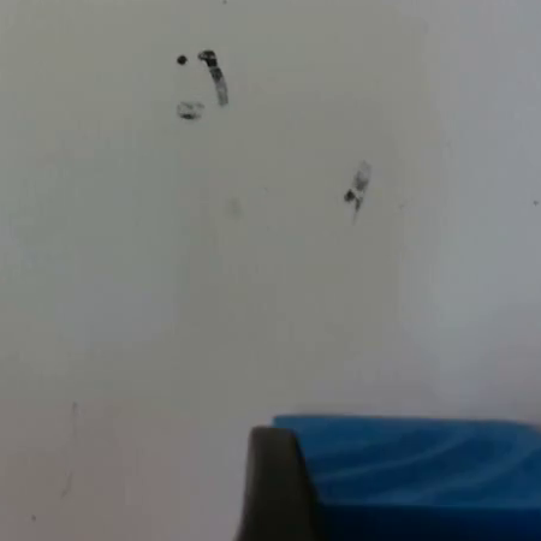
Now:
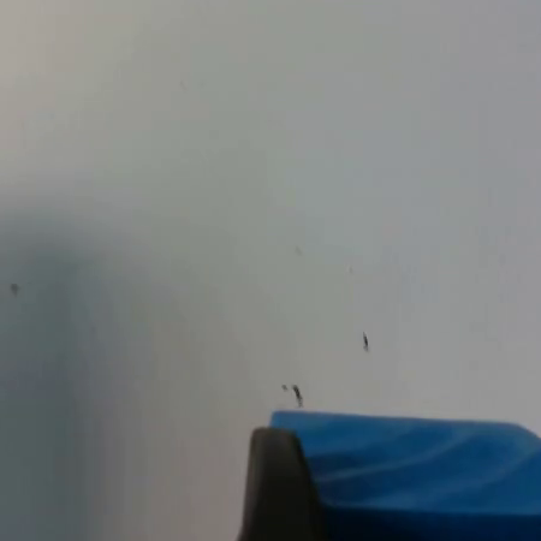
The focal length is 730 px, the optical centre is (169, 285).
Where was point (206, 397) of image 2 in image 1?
[51, 153]
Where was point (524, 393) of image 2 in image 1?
out of view
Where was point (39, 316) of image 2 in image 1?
out of view
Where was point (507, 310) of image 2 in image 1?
out of view
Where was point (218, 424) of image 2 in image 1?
[86, 206]
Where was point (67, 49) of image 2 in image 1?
out of view
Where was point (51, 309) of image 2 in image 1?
out of view
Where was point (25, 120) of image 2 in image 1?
out of view
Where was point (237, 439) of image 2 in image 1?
[131, 229]
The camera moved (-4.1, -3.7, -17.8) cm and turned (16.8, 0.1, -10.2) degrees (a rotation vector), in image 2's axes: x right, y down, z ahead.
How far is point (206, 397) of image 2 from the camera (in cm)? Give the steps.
In image 1: (51, 153)
Lens distortion: small
Without the rotation = (51, 153) rotated by (-16.8, -0.1, 10.2) degrees = (57, 349)
Parallax in x = 57 - 206 = -149 px
Pixels from centre = 57 - 169 = -112 px
Depth = (focal length * move right - pixels from centre * move ahead) / parallax = (730 * (-4.1) - (-112) * (-17.8)) / (-149) = (-2993 - 1993.6) / (-149) = -4986.6 / (-149) = 33.5 cm
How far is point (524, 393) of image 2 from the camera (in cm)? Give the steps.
In image 1: out of view, so can't triangulate
Depth by eye: about 32.5 cm
